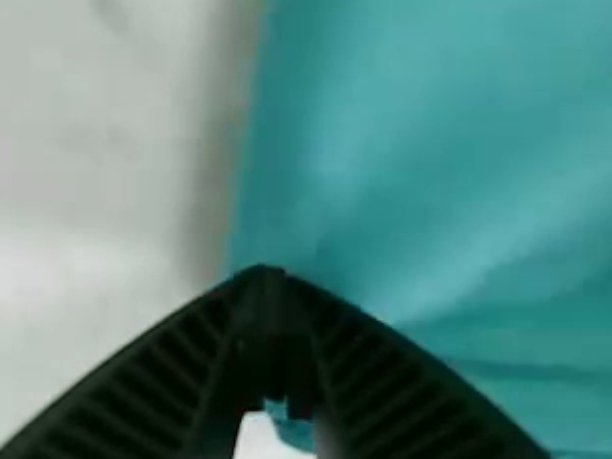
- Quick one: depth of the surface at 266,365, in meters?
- About 0.118 meters
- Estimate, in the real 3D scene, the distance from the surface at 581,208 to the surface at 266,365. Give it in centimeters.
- About 5.0 centimeters
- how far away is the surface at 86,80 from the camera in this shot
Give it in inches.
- About 4.8 inches
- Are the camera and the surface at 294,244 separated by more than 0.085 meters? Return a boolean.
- True
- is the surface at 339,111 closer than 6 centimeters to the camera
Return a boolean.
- False
